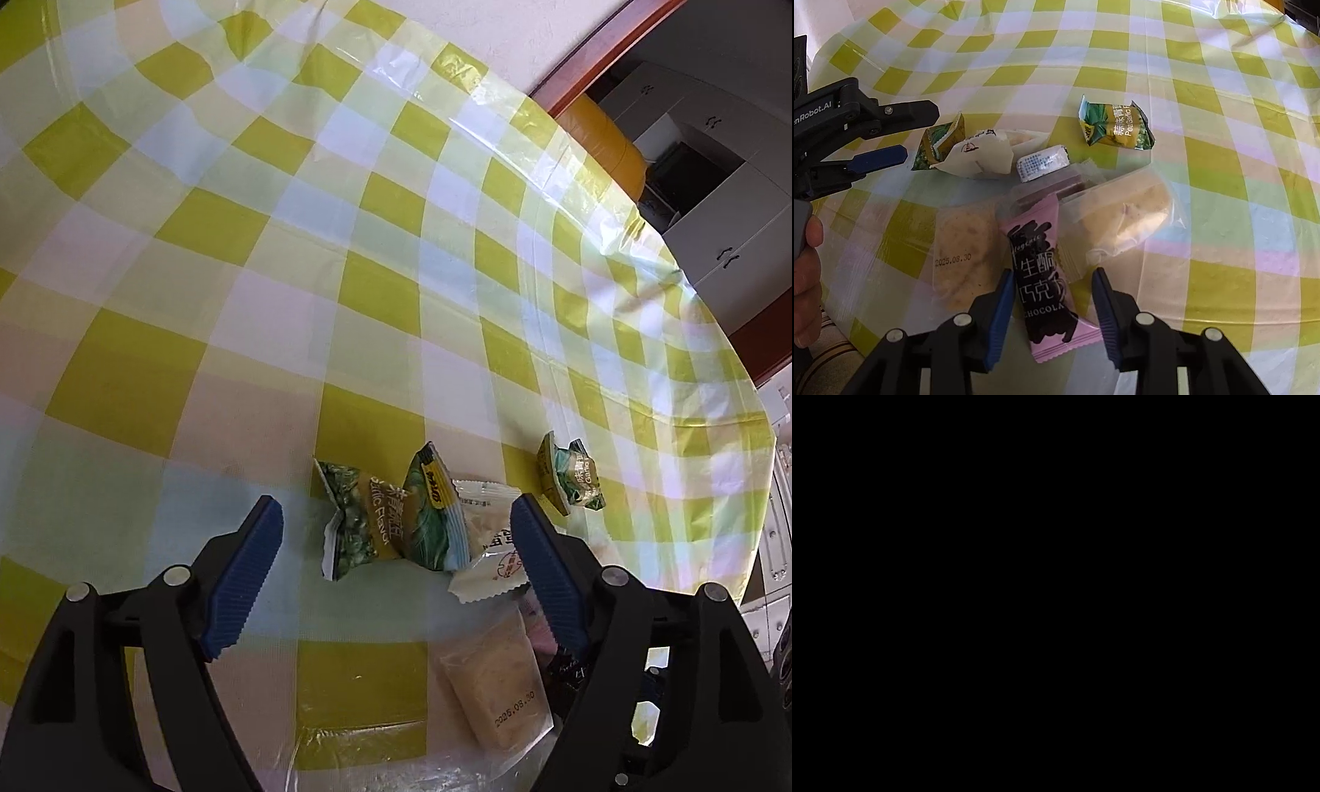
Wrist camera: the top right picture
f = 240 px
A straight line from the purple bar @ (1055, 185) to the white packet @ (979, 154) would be 52 mm long.
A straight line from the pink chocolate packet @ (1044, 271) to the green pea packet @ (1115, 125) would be 114 mm long.
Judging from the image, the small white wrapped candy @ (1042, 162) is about 35 mm long.
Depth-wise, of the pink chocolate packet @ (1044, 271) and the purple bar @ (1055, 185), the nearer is the pink chocolate packet.
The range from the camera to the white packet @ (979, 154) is 137 mm.
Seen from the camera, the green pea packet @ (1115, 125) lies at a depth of 158 mm.
